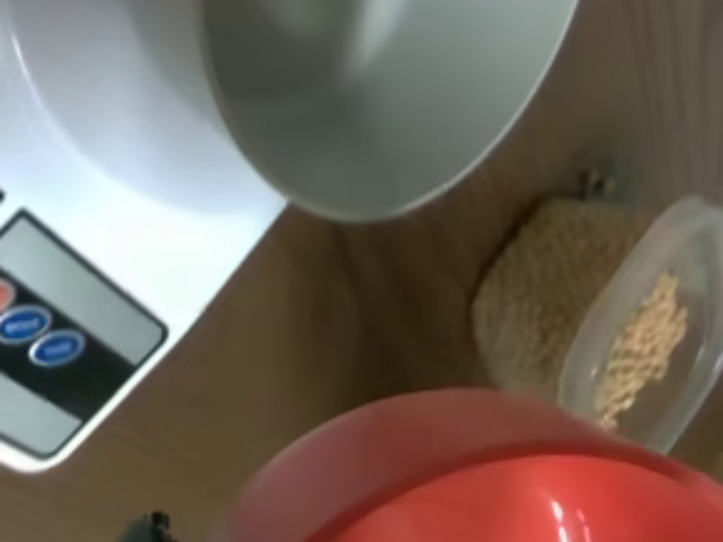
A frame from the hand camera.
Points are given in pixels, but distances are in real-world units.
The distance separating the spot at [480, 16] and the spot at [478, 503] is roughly 14.6 cm.
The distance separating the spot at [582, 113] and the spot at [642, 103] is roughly 5.8 cm.
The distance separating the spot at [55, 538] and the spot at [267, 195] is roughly 14.5 cm.
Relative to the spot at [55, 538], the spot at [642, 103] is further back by 18.6 cm.
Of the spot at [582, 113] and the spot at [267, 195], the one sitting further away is the spot at [582, 113].
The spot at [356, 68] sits 21.9 cm from the camera.
